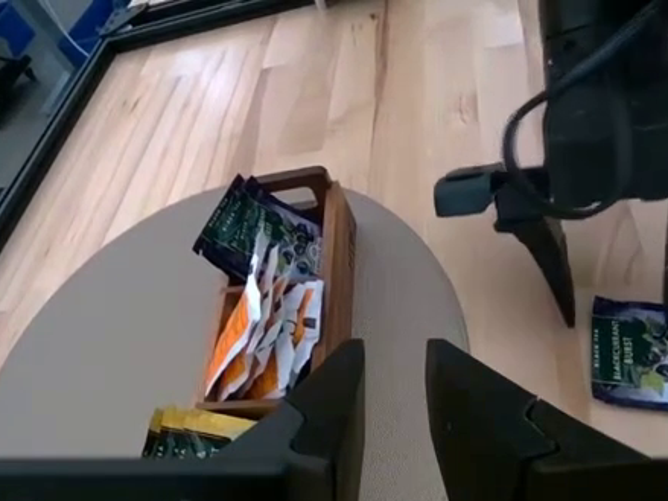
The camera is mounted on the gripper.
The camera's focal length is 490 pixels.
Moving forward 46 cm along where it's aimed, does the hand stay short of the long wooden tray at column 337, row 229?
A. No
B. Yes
A. No
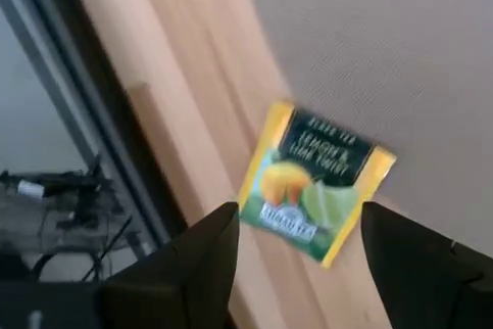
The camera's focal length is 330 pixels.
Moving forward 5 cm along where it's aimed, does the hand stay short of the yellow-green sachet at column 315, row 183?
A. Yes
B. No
A. Yes
